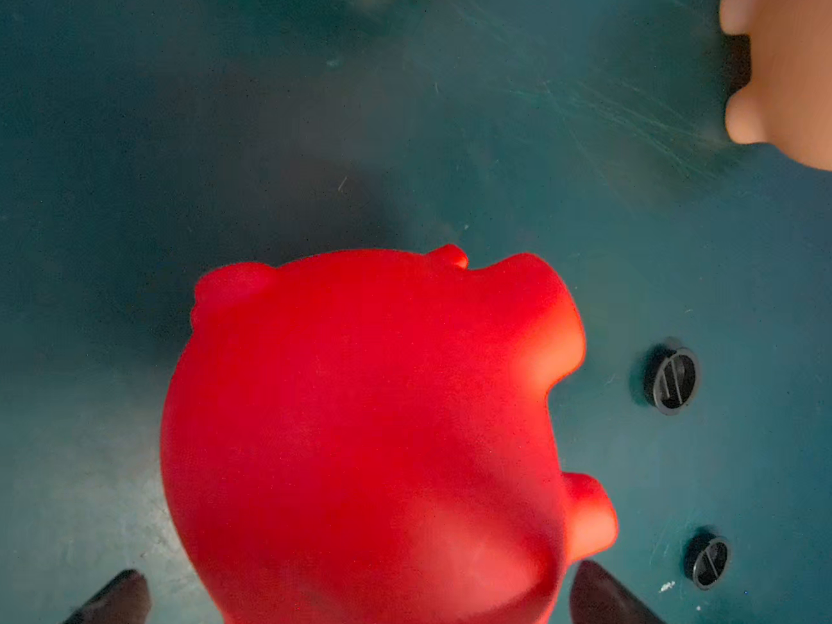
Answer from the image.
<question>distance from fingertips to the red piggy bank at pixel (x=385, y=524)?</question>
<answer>1.0in</answer>
